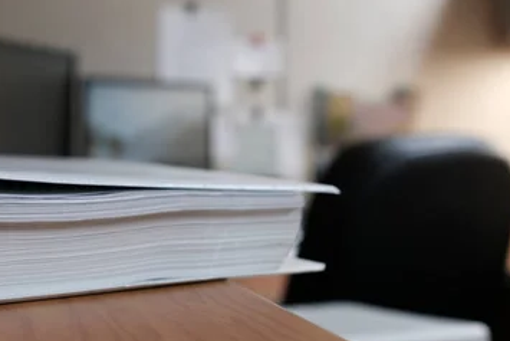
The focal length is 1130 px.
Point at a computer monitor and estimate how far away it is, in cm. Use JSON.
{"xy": [147, 121], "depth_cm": 379.4}
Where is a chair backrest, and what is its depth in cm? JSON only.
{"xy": [413, 228], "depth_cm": 249.2}
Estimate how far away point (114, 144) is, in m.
3.734
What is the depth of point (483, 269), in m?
2.665
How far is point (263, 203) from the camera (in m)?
1.402
